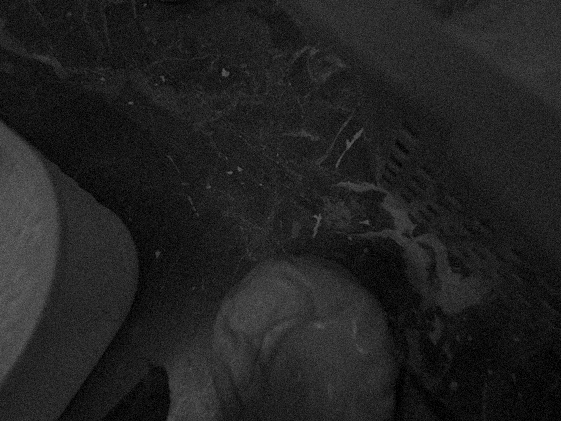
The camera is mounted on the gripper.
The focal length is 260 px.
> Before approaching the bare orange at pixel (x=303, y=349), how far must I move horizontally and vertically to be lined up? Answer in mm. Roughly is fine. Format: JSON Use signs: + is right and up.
{"right_mm": 8, "up_mm": 21}
